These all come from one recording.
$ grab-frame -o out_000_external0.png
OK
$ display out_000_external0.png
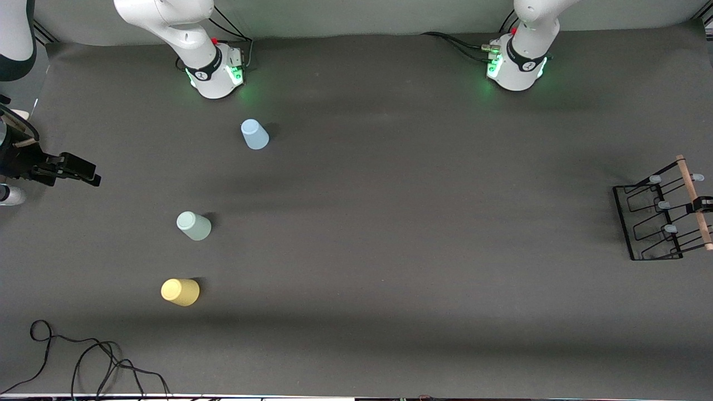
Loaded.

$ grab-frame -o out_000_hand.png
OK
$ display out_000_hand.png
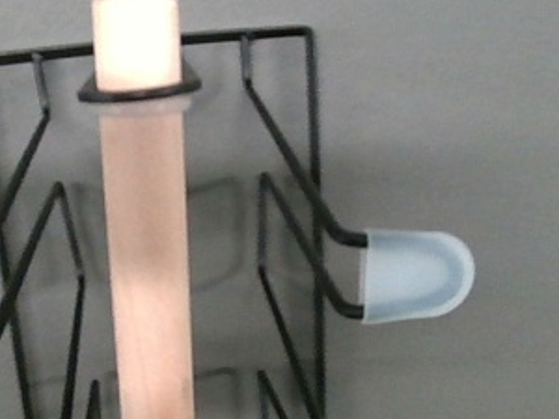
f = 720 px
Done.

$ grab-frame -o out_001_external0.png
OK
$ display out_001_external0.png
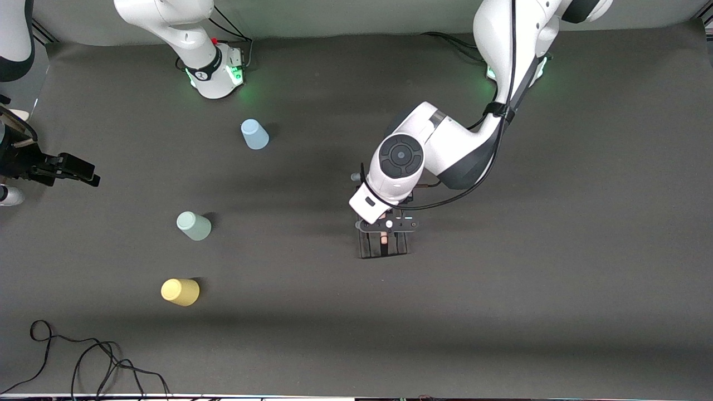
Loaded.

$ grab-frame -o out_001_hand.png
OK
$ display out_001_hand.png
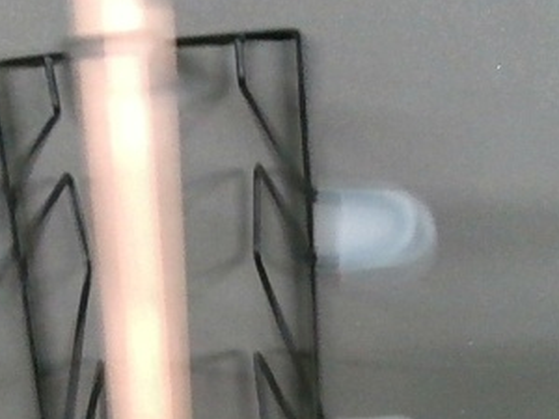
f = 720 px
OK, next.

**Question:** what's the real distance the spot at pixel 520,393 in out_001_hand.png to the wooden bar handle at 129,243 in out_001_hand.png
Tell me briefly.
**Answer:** About 27.5 cm.

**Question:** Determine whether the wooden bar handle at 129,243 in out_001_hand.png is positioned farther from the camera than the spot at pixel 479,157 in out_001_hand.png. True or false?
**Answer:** False

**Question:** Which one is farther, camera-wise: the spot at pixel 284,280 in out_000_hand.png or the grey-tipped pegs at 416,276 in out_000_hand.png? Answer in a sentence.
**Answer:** The farther one is the spot at pixel 284,280 in out_000_hand.png.

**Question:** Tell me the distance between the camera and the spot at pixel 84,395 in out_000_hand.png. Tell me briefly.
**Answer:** Estimated at 31.1 cm.

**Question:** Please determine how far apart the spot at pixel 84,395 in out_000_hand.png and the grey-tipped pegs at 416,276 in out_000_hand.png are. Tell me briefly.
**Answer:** 20.3 cm

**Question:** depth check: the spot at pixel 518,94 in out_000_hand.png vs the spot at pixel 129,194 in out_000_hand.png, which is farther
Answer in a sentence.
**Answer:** The spot at pixel 518,94 in out_000_hand.png is farther.

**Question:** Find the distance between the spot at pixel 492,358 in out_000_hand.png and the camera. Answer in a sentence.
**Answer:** The depth is 33.9 cm.

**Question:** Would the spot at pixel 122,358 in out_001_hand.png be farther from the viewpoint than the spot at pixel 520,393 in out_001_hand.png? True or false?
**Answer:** False

